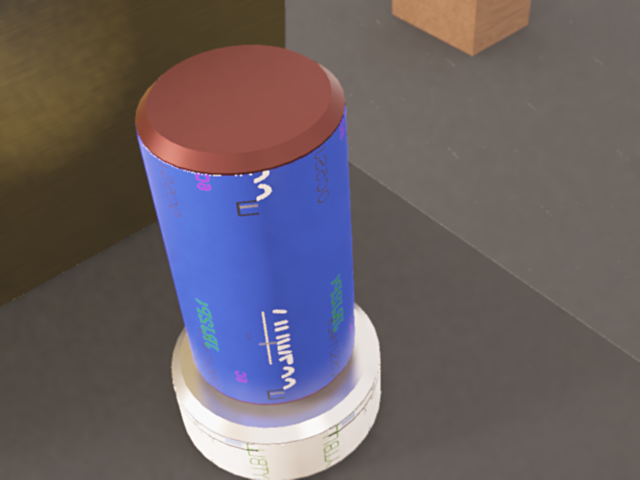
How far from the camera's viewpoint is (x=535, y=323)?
0.40m

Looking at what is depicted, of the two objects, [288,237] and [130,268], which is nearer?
[288,237]

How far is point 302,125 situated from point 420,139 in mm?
1764

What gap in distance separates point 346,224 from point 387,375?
111mm

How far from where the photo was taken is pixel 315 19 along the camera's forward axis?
2401mm

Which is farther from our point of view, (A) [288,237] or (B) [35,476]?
(B) [35,476]

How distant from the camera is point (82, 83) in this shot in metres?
0.38

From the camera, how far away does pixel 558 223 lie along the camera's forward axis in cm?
177.8

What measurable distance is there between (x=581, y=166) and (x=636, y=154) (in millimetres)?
130

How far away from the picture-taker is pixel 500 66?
219.0 centimetres

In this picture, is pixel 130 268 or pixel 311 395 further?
pixel 130 268

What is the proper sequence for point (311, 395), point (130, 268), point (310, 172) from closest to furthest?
point (310, 172) → point (311, 395) → point (130, 268)

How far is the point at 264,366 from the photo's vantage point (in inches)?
12.45

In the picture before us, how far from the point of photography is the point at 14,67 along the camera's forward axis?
350 mm

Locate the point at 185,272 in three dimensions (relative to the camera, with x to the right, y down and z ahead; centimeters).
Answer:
(-4.5, 1.1, 29.6)

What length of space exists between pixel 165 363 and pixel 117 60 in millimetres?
136

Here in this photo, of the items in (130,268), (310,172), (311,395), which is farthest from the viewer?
(130,268)

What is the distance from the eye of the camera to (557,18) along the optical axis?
2335mm

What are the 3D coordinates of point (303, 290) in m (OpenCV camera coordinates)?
(-0.006, 0.017, 0.295)

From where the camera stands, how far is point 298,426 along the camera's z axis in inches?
13.02

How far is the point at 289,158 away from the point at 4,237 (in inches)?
7.88

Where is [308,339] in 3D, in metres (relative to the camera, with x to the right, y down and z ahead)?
(-0.004, 0.035, 0.313)

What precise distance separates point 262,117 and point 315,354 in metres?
0.10
